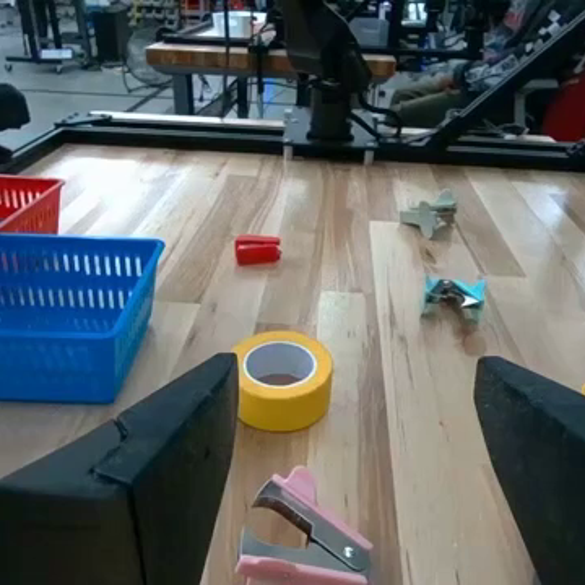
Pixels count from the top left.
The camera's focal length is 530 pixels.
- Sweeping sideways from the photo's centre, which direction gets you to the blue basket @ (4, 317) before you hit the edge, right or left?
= left
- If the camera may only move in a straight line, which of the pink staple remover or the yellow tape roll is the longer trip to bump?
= the yellow tape roll
